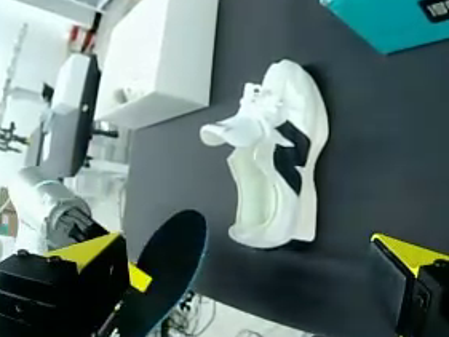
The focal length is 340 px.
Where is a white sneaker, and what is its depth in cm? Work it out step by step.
Pixel: (277, 134)
Endpoints: (252, 85), (298, 241)
Apparent size = sqrt((298 - 252)^2 + (241 - 85)^2) = 163 px
Actual size: about 24.2 cm
Distance from the camera = focal length * actual size / apparent size = 340 * 24.2 / 163 = 50.5 cm
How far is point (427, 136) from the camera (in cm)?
38.5
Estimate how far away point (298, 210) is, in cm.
45.7
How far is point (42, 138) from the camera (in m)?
2.511
